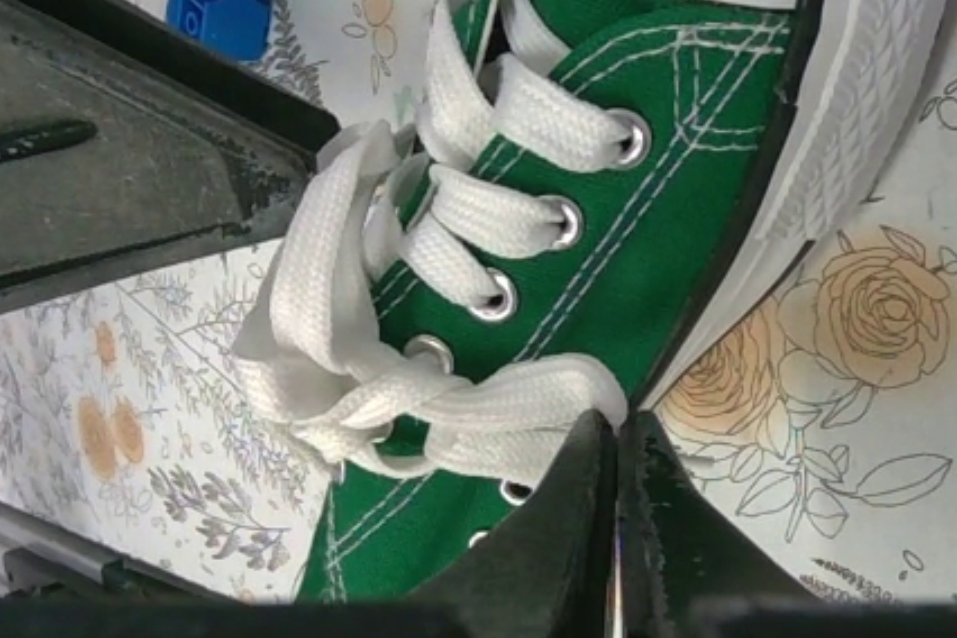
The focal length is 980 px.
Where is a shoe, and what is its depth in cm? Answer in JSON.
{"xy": [684, 28], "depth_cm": 13.9}
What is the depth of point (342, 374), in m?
0.17
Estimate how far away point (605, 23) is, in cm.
14.9
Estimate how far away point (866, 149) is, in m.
0.15
